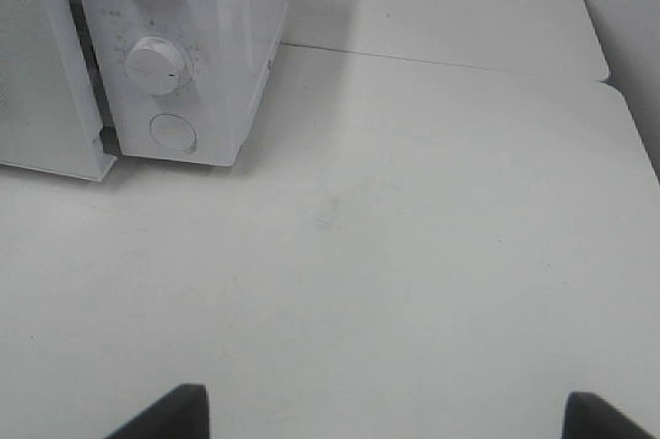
is the round button at 173,131 thinner than 2 centimeters across
Return a boolean.
Answer:
false
Compute the norm of the vector from the round button at 173,131 to the microwave at 107,79.
Answer:
5.8 centimeters
